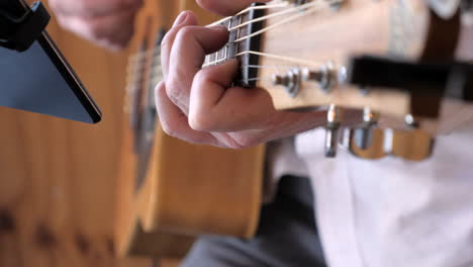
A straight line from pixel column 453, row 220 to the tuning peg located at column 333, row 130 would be 154 mm long.
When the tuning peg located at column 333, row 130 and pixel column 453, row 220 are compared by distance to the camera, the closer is the tuning peg located at column 333, row 130.
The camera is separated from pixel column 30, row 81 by 433 mm.
